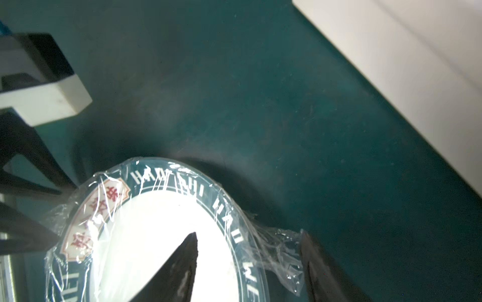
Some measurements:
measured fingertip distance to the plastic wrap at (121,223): 14.1 centimetres
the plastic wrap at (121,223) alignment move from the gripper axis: left by 12.2 centimetres, down by 4.5 centimetres
